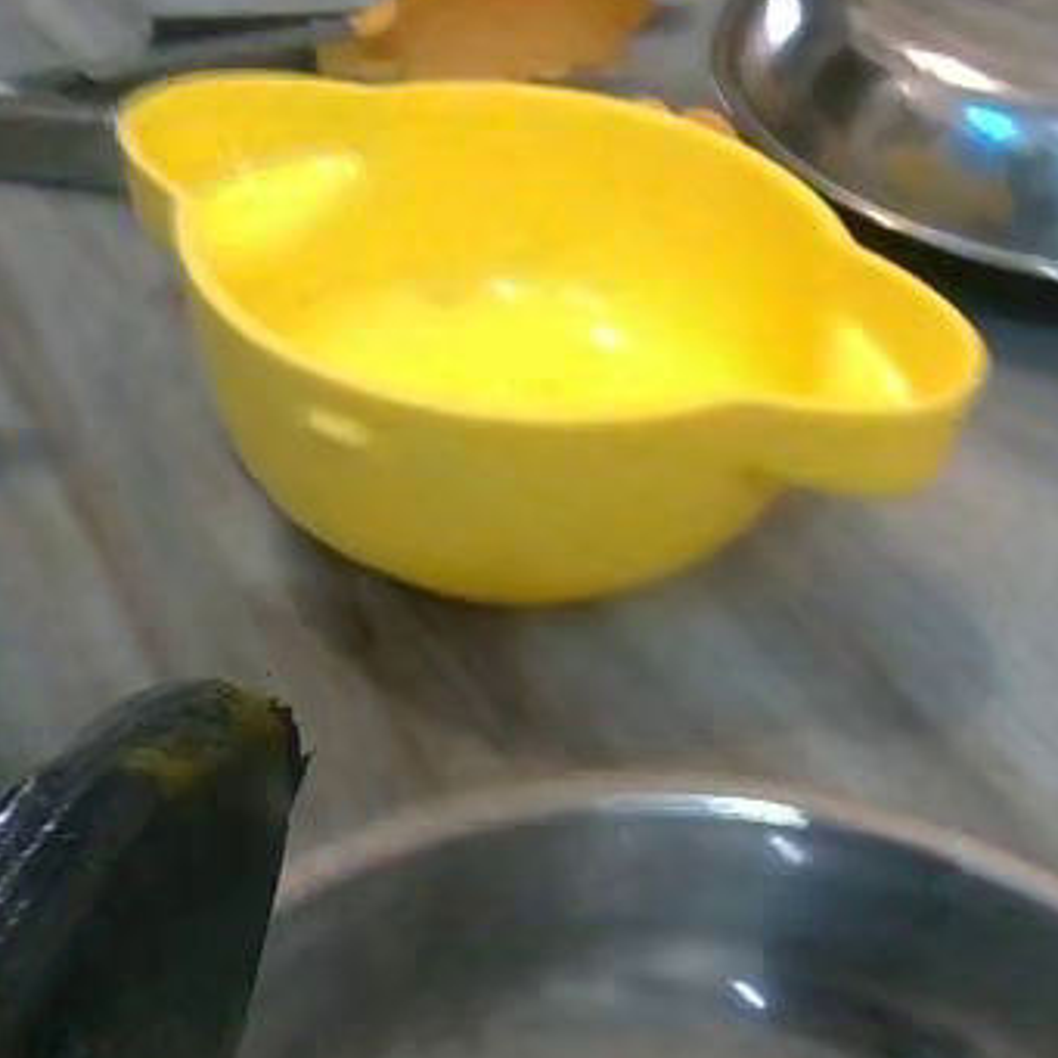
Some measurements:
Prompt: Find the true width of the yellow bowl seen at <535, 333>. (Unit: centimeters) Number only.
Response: 11.1

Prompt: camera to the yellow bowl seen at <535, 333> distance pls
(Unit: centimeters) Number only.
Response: 25.0

